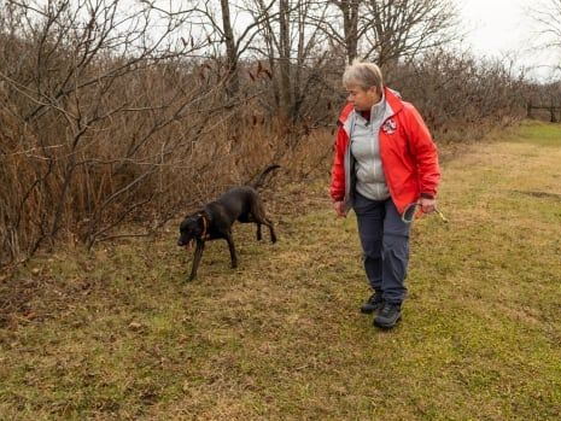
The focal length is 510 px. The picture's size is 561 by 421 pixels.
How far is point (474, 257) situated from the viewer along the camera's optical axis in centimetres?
480

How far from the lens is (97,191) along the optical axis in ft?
18.3

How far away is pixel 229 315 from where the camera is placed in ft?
12.1

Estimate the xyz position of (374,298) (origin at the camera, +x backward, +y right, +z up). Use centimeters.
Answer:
(-366, 67, -63)

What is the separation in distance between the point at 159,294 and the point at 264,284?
843 mm

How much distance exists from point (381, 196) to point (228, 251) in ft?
7.58

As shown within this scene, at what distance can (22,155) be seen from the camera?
14.4 feet

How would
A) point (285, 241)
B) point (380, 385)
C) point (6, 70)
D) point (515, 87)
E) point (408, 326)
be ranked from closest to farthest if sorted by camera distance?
point (380, 385) < point (408, 326) < point (6, 70) < point (285, 241) < point (515, 87)

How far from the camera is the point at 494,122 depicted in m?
19.2

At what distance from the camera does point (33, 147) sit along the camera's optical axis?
4431 millimetres

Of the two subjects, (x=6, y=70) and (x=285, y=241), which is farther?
(x=285, y=241)

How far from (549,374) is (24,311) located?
344cm

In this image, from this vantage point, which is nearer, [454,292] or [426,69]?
[454,292]

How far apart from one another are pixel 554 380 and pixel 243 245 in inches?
126

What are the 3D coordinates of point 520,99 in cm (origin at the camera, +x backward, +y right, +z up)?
(-2648, 1255, 580)

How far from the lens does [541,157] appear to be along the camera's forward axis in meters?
12.6

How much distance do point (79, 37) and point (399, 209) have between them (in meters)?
3.20

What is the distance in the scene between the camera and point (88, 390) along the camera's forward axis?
280 centimetres

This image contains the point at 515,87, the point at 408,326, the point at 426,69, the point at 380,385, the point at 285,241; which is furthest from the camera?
the point at 515,87

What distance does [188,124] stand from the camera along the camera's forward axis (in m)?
5.80

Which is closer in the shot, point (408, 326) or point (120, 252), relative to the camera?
point (408, 326)

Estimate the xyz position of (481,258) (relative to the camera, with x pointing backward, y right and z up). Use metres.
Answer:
(-4.77, 1.89, -0.45)

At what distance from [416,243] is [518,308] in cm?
169
